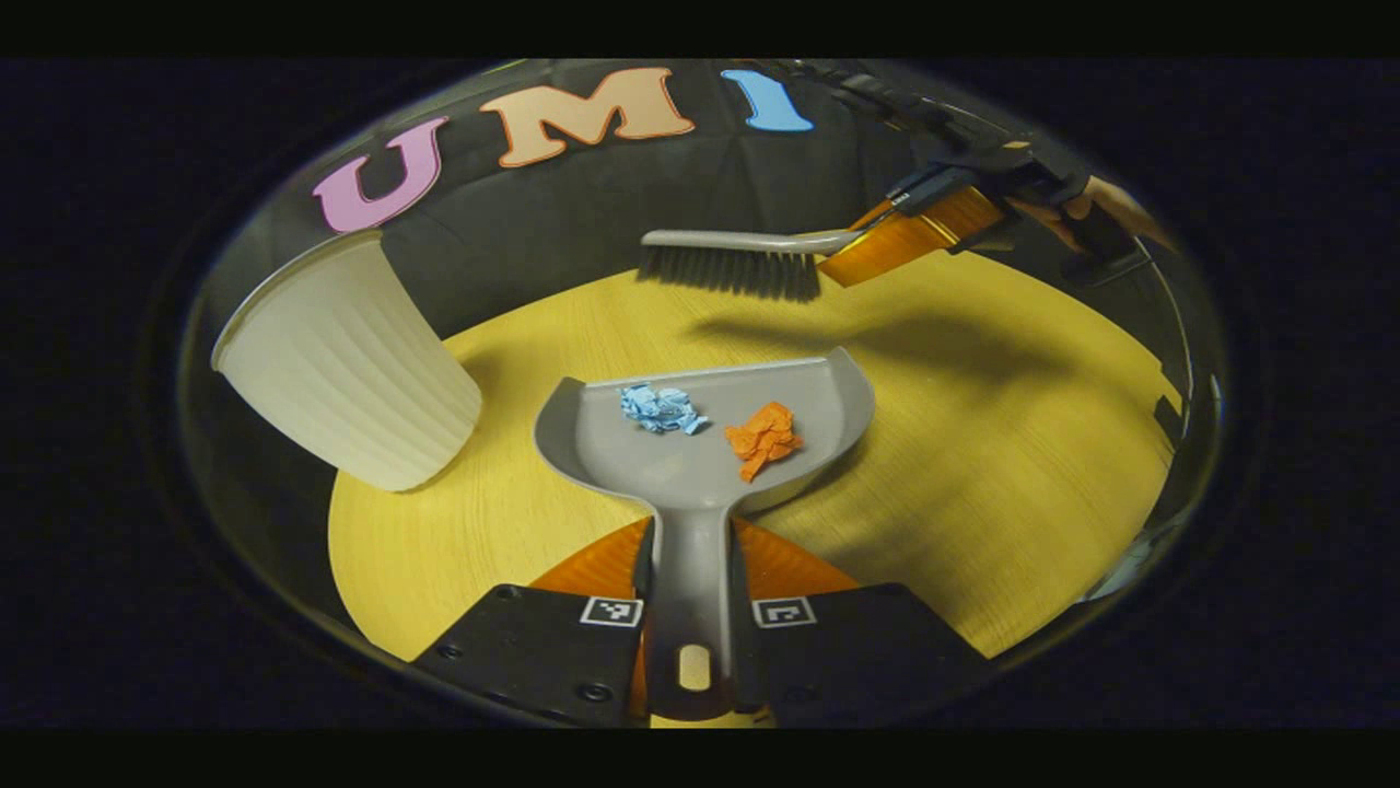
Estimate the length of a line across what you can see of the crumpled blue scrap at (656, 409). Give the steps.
Physical size ≈ 5.1 cm
Endpoints: (621, 403), (704, 417)
Size in the image = √((704 - 621)² + (417 - 403)²) = 84 px
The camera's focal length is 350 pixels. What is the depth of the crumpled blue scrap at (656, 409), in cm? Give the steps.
Depth = focal length · physical size / size in the image = 350 · 5.1 / 84 = 21.2 cm
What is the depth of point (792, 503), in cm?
16.4
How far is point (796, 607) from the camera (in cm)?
6.8
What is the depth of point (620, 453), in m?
0.20
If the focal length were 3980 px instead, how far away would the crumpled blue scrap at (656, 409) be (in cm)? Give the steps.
Depth = focal length · physical size / size in the image = 3980 · 5.1 / 84 = 241.6 cm
